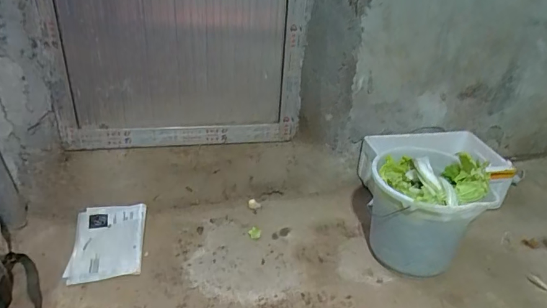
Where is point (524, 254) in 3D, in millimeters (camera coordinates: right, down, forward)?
(707, 282, 1163)

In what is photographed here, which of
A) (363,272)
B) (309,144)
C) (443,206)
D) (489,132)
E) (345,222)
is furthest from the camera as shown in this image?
(489,132)

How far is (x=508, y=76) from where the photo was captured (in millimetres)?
1497

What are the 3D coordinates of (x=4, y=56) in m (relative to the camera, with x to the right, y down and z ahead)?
(-0.646, -0.233, 0.991)

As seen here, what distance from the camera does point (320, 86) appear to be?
4.428ft

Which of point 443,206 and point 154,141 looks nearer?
point 443,206

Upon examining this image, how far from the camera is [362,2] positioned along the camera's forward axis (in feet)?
4.310

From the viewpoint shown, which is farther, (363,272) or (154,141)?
(154,141)

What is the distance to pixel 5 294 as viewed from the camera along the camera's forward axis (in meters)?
0.886

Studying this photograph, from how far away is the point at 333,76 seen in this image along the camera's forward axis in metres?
1.335

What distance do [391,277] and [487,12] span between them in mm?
917

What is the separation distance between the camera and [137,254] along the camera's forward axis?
3.407ft

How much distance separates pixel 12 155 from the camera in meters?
1.104

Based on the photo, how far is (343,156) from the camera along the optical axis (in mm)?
1455

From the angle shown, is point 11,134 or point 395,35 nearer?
point 11,134

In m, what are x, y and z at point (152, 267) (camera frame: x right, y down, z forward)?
(-0.299, 0.281, 1.018)

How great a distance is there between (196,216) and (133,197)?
0.191 metres

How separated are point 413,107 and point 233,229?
763mm

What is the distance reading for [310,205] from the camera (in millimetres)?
1286

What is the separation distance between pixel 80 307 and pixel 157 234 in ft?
0.870

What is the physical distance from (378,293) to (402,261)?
9.8 cm

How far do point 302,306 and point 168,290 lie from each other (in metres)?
0.317

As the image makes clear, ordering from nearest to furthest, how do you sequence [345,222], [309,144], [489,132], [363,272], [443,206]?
[443,206] < [363,272] < [345,222] < [309,144] < [489,132]
